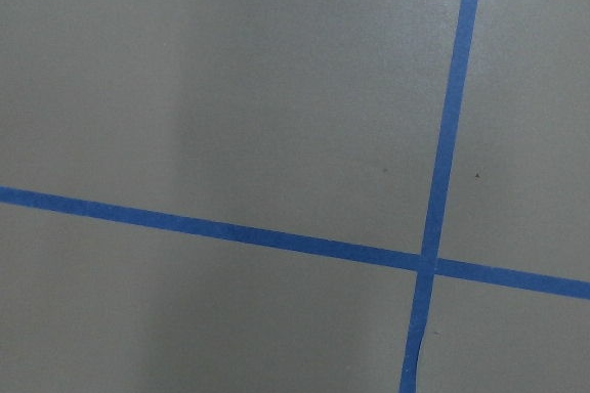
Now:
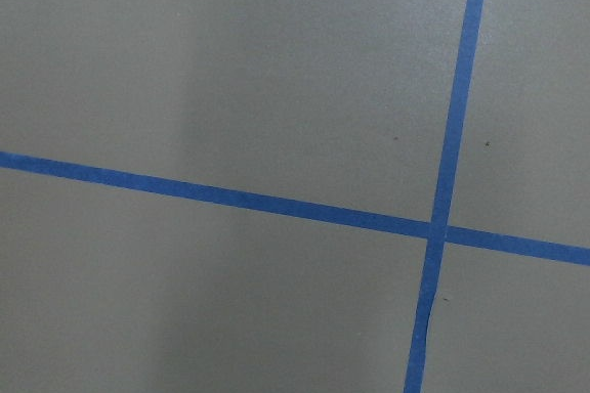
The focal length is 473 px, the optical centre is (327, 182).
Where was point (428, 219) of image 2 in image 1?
[418, 251]
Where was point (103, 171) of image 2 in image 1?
[89, 203]
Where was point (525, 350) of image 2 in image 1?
[516, 384]
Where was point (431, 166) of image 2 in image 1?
[421, 198]
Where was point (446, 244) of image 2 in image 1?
[436, 276]
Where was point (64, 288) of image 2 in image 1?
[49, 322]
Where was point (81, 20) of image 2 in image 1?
[66, 50]
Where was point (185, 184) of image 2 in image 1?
[172, 216]
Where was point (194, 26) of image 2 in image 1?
[181, 55]
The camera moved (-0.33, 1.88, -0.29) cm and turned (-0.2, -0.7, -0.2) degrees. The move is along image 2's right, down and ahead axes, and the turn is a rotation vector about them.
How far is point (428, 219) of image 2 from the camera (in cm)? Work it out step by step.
In image 1: (418, 251)
Lens distortion: small
With the camera's turn undone = (418, 251) rotated by (0.2, 0.7, 0.2) degrees = (424, 250)
Parallax in y = 250 - 219 = 31 px
Pixels from centre = 250 - 182 = 68 px
Depth = (focal length * move down - pixels from centre * move ahead) / parallax = (473 * 1.88 - 68 * (-0.29)) / 31 = (889.24 - (-19.72)) / 31 = 908.96 / 31 = 29.3 cm
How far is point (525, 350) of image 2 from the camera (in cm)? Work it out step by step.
In image 1: (516, 384)
Lens distortion: small
With the camera's turn undone = (516, 384) rotated by (0.2, 0.7, 0.2) degrees = (522, 384)
Parallax in y = 384 - 350 = 34 px
Pixels from centre = 384 - 182 = 202 px
Depth = (focal length * move down - pixels from centre * move ahead) / parallax = (473 * 1.88 - 202 * (-0.29)) / 34 = (889.24 - (-58.58)) / 34 = 947.82 / 34 = 27.9 cm
